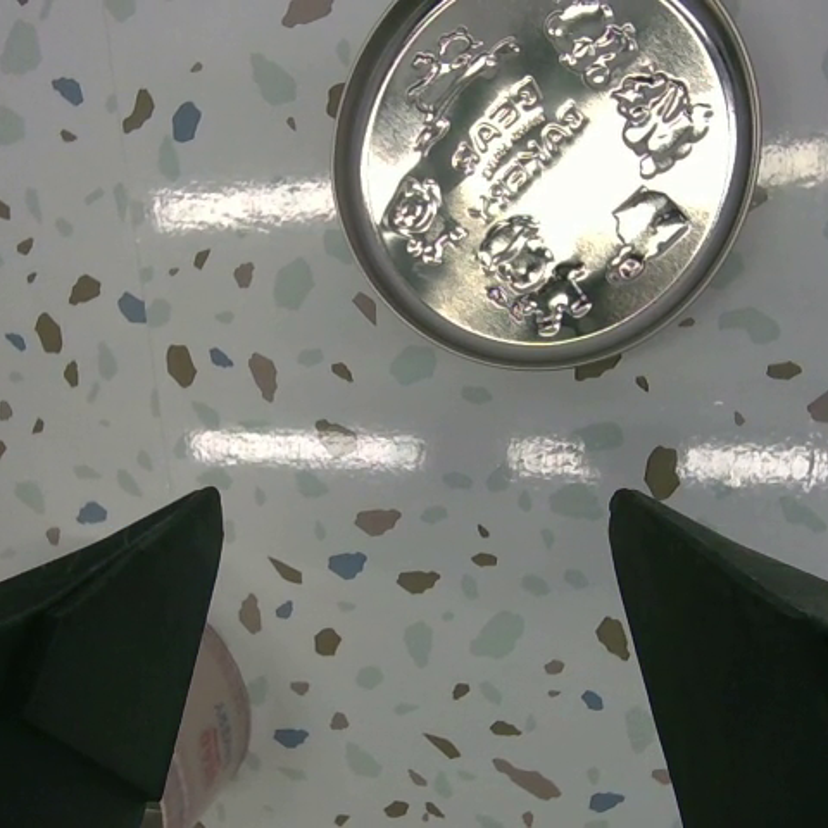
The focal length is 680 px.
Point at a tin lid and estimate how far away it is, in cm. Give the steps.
Pixel: (547, 156)
Edges: (335, 183), (752, 183)
Span in the image = 752 − 335 = 417 px
Actual span ≈ 14.0 cm
Depth = focal length × actual span / span in the image = 680 × 14.0 / 417 = 22.8 cm
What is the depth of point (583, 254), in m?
0.233
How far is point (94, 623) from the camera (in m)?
0.091
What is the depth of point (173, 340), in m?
0.293
